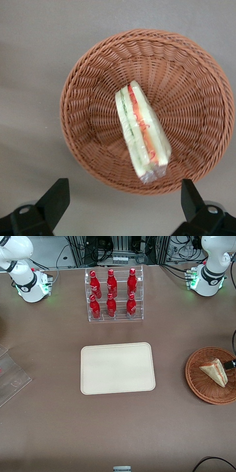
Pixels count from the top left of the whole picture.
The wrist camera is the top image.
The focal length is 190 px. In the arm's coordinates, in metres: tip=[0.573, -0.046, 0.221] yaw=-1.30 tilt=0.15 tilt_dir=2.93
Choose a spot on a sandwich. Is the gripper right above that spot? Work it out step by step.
Sandwich: pixel (140, 130)
Spot straight below the gripper: (137, 131)
Gap right in the image ≈ 0.003 m
Gap up in the image ≈ 0.001 m
Image right, in the arm's axes = (cos(yaw), sin(yaw)) = (cos(-1.30), sin(-1.30)) = (0.267, -0.964)
Image up, in the arm's axes = (-sin(yaw), cos(yaw)) = (0.964, 0.267)
Move = gap right × image right + gap up × image up = 0.003 × (0.267, -0.964) + 0.001 × (0.964, 0.267) = (0.002, -0.003) m
Target = tip + move = (0.573, -0.046) + (0.002, -0.003) = (0.575, -0.049) m
Distance to move = √(0.002² + (-0.003)²) = 0.004 m
Lined up (within 0.02 m)? 0.004 < 0.02, so yes
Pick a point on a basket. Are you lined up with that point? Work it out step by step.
Basket: pixel (81, 94)
Spot straight below the gripper: (137, 131)
Gap right in the image ≈ -0.104 m
Gap up in the image ≈ 0.045 m
Image right, in the arm's axes = (cos(yaw), sin(yaw)) = (cos(-1.30), sin(-1.30)) = (0.267, -0.964)
Image up, in the arm's axes = (-sin(yaw), cos(yaw)) = (0.964, 0.267)
Move = gap right × image right + gap up × image up = -0.104 × (0.267, -0.964) + 0.045 × (0.964, 0.267) = (0.016, 0.112) m
Target = tip + move = (0.573, -0.046) + (0.016, 0.112) = (0.589, 0.066) m
Distance to move = √(0.016² + 0.112²) = 0.113 m
Lined up (within 0.02 m)? 0.113 ≥ 0.02, so no
